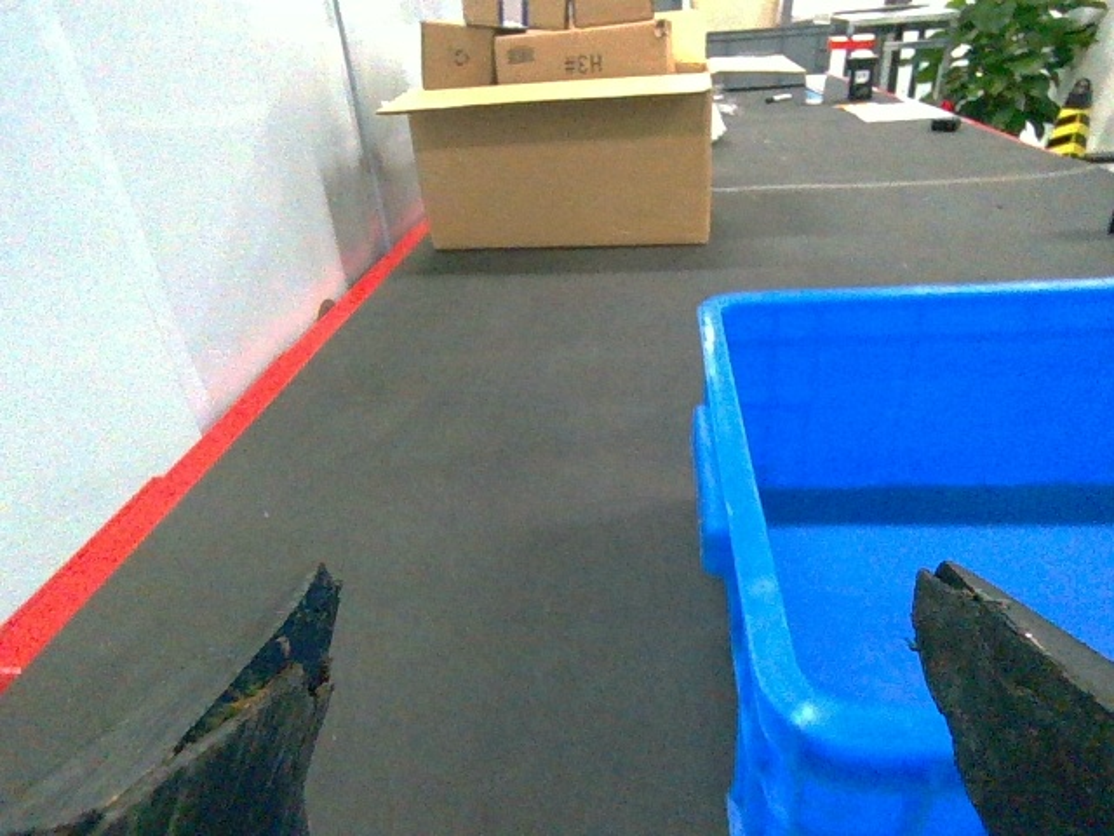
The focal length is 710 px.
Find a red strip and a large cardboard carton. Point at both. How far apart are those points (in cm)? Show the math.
Red strip: at (37, 622), depth ≈ 51.0 cm
Large cardboard carton: at (624, 51), depth ≈ 100.6 cm
Difference across the image ≈ 82.4 cm
Depth difference = 100.6 - 51.0 = 49.6 cm
Distance = √(difference across the image² + depth difference²) = √(82.4² + 49.6²) = 96.2 cm
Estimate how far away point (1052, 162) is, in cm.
140.4
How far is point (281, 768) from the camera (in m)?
0.08
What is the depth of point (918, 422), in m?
0.50
